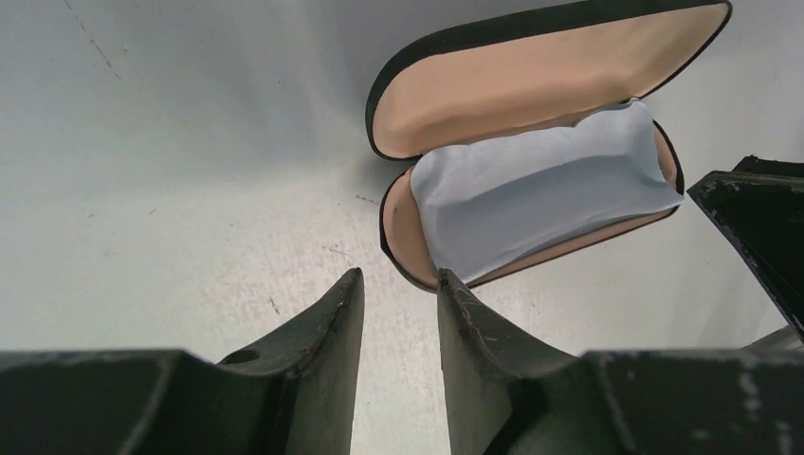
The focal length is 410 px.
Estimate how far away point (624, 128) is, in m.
0.202
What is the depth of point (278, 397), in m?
0.047
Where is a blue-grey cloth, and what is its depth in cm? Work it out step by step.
Position in the image: (515, 193)
Endpoints: (522, 134), (561, 241)
Size in the image = √((561 − 522)² + (241 − 134)²) = 114 px
Physical size ≈ 5.2 cm
Depth = focal length × physical size ÷ size in the image = 410 × 5.2 ÷ 114 = 18.7 cm
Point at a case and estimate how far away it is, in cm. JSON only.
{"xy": [506, 75], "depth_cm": 15.1}
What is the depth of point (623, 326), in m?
0.317
